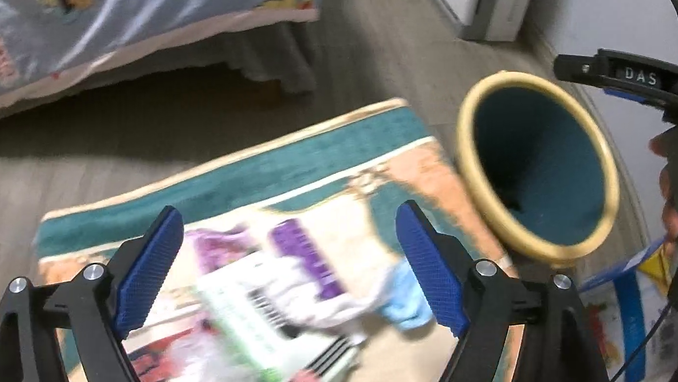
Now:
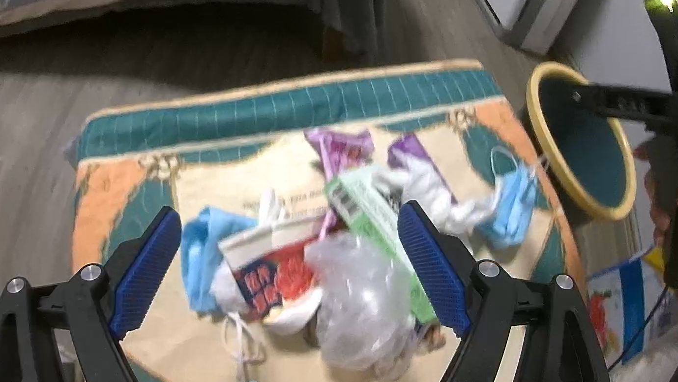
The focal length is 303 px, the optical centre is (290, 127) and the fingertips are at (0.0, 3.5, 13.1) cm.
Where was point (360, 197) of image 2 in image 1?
[215, 301]
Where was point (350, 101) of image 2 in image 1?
[240, 184]
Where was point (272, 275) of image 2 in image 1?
[157, 361]
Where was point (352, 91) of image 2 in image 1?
[243, 172]
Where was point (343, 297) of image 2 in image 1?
out of view
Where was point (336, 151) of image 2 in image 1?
[215, 248]
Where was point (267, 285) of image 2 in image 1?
[153, 368]
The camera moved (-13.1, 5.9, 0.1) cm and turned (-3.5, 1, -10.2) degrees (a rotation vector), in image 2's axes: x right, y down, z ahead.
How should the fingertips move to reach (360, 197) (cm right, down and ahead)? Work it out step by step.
Same point in image 1: (215, 301)
Lens distortion: too large to triangulate
Depth ≈ 20.7 cm
Right of the camera ≈ 4.9 cm
Down from the camera ≈ 4.9 cm
From the fingertips = (right, down, depth) - fingertips = (4.9, 4.9, 20.7) - (0.0, 3.5, 13.1) = (4.9, 1.4, 7.6) cm
Is that point where the fingertips would close? no
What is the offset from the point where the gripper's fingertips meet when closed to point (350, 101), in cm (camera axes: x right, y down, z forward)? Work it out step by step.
Same point in image 1: (240, 184)
Lens distortion: small
Corrected for the turn = (240, 184) rotated by (3.5, -1, 10.2) degrees = (227, 155)
Shift in x = 227 - 350 = -123 px
Pixels from centre = 227 - 290 = -63 px
Depth = (focal length × move right - pixels from centre × move ahead) / shift = (303 × (-13.1) - (-63) × 0.1) / (-123) = (-3969.3 - (-6.3)) / (-123) = -3963 / (-123) = 32.2 cm
Right of the camera = (x - centre x) × depth / focal length = (350 - 290) × 32.2 / 303 = 6.4 cm
Down from the camera = (y - centre y) × depth / focal length = (101 - 127) × 32.2 / 303 = -2.8 cm
From the fingertips = (right, down, depth) - fingertips = (6.4, -2.8, 32.2) - (0.0, 3.5, 13.1) = (6.4, -6.3, 19.1) cm
Is that point where the fingertips would close? no
